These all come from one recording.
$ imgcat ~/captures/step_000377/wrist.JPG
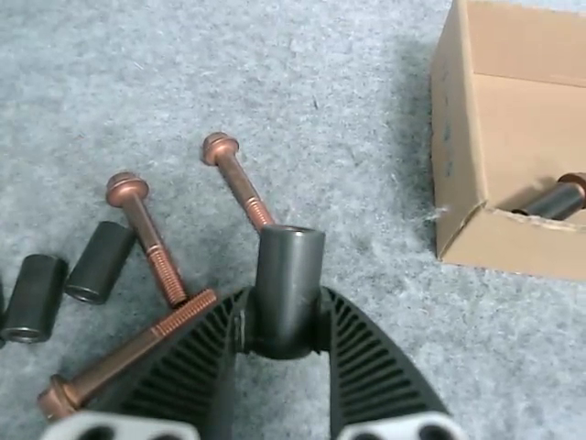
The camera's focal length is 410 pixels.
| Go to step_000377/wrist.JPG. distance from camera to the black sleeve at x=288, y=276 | 0.12m |
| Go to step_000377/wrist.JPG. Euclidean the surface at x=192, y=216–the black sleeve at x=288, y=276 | 0.10m |
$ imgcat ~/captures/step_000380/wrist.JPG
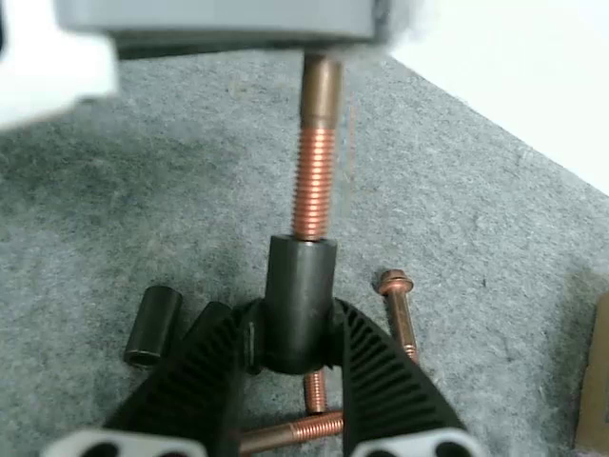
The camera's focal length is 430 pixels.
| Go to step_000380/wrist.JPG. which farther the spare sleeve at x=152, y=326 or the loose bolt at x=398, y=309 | the loose bolt |
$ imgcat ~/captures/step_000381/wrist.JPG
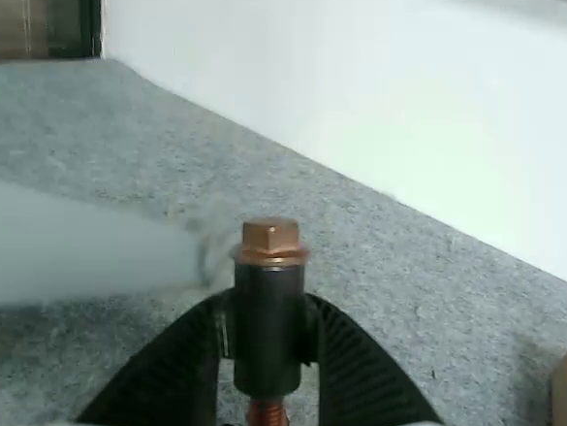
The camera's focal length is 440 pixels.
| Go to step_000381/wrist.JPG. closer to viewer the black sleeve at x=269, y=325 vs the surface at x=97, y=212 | the black sleeve at x=269, y=325 |
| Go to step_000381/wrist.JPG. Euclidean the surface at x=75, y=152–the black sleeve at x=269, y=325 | 0.39m |
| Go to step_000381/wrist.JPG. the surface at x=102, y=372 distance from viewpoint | 0.24m |
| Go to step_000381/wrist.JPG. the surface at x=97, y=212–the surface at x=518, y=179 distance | 0.38m |
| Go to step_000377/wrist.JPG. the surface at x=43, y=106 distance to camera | 0.25m |
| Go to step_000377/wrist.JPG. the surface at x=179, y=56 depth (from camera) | 0.28m |
